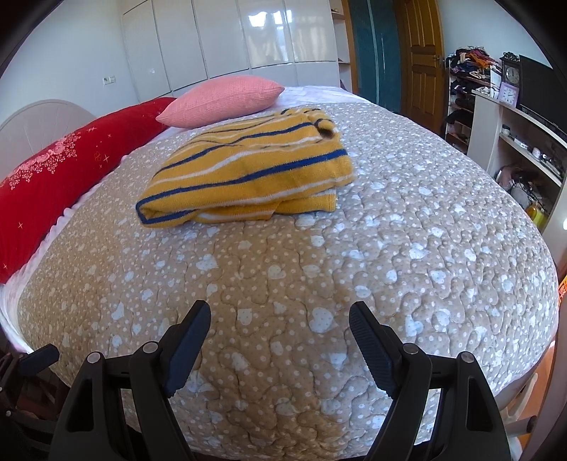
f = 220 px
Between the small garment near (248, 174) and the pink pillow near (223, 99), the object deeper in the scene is the pink pillow.
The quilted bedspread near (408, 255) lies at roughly 0.15 m from the camera.
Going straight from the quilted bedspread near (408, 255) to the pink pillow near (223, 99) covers 0.66 m.
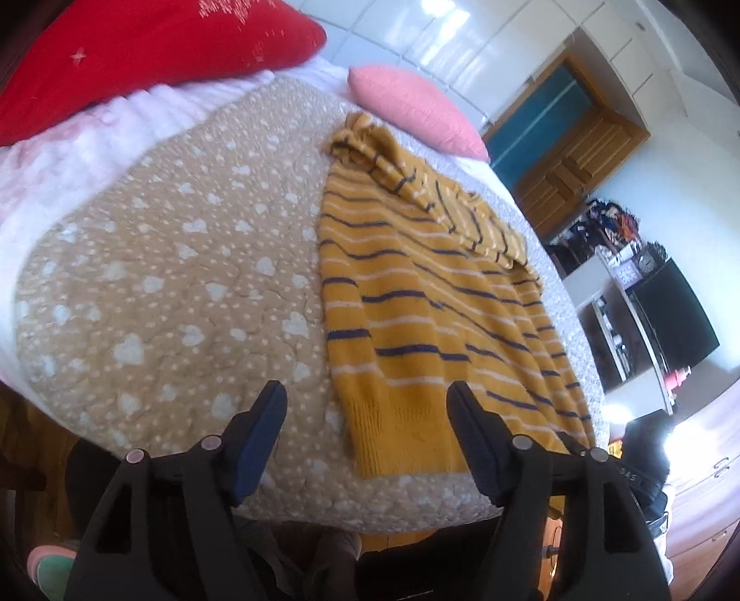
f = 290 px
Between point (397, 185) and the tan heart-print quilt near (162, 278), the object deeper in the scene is point (397, 185).
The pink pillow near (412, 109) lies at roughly 0.55 m from the camera.
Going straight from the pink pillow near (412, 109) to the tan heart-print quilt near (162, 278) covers 0.66 m.
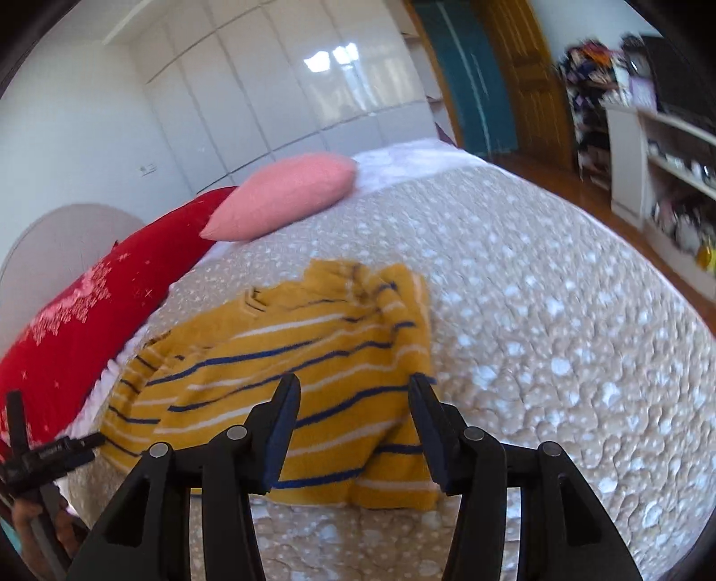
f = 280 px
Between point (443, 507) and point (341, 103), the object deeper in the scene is point (341, 103).
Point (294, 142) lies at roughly 1.83 m from the camera.
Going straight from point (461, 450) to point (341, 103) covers 2.23 m.
